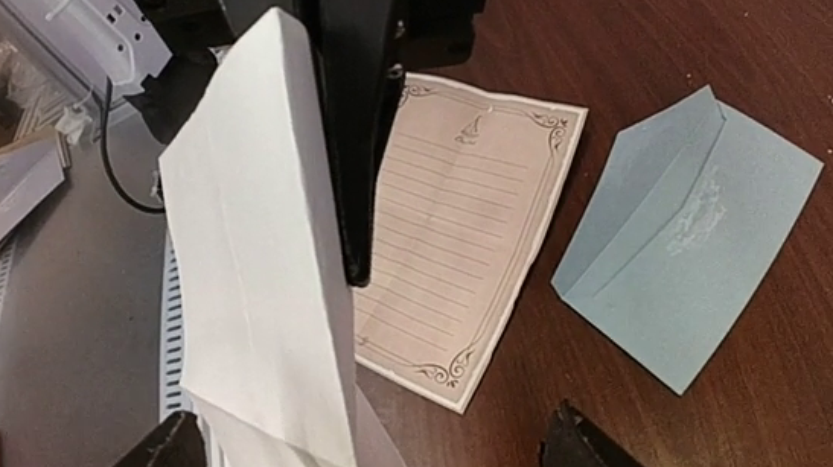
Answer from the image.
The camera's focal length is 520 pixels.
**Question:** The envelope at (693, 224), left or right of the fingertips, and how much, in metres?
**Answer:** right: 0.237

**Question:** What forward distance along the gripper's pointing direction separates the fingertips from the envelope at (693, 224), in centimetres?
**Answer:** 21.8

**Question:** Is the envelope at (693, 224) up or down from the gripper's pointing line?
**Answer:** down

